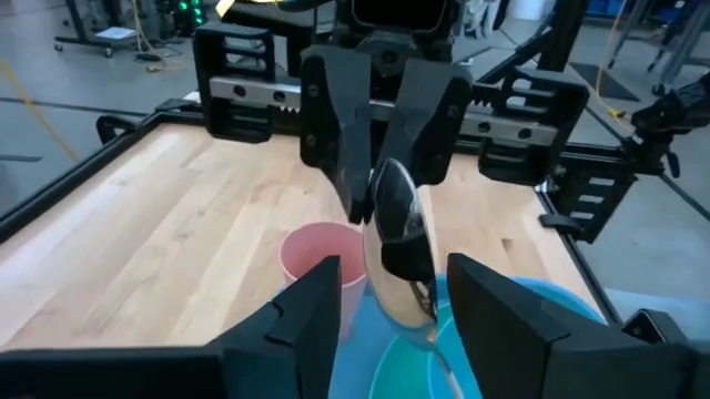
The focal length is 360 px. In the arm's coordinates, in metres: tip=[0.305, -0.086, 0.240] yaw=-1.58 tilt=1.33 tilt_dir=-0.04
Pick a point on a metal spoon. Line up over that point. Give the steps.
Metal spoon: at (396, 225)
Where the gripper would land: (391, 266)
Offset right in the picture ≈ -0.001 m
Offset up in the picture ≈ -0.001 m
Picture right, in the arm's axes = (cos(yaw), sin(yaw)) = (cos(-1.58), sin(-1.58)) = (-0.009, -1.000)
Picture up, in the arm's axes = (-sin(yaw), cos(yaw)) = (1.000, -0.009)
Move = offset right × picture right + offset up × picture up = -0.001 × (-0.009, -1.000) + (-0.001) × (1.000, -0.009) = (-0.001, 0.001) m
Goal = tip + move = (0.305, -0.086) + (-0.001, 0.001) = (0.304, -0.085) m
Distance to move = √((-0.001)² + 0.001²) = 0.001 m
Already lined up (within 0.02 m)? 0.001 < 0.02, so yes
